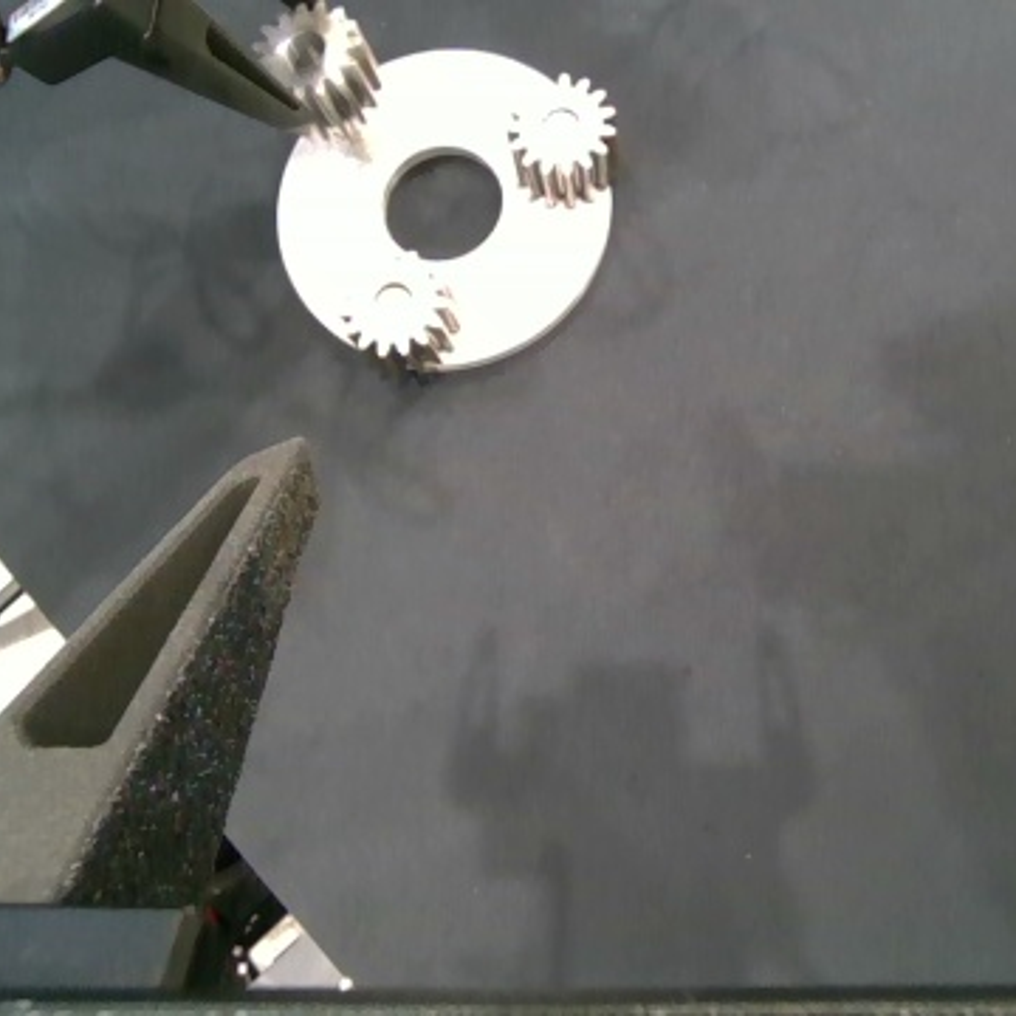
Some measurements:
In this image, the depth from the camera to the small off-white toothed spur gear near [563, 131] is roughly 36 cm.
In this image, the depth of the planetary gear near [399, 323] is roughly 34 cm.
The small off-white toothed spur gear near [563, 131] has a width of 4 cm.
